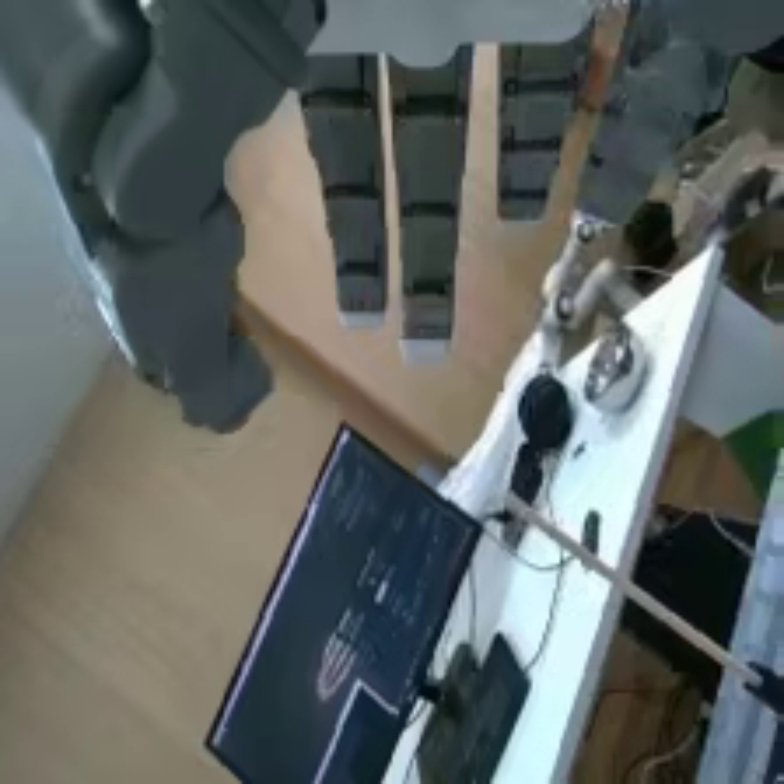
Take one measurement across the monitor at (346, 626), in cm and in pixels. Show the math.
Physical size ≈ 32.1 cm
Edges: (272, 594), (429, 662)
Size in pixels = √((429 - 272)² + (662 - 594)²) = 171 px
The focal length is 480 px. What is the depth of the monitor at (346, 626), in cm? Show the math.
Distance from the camera = focal length × physical size / size in pixels = 480 × 32.1 / 171 = 90.1 cm
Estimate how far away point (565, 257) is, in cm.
268.3
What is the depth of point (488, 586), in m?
1.02
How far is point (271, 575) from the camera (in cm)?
250.7
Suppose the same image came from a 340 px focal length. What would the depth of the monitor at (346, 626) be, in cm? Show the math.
Distance from the camera = focal length × physical size / size in pixels = 340 × 32.1 / 171 = 63.8 cm
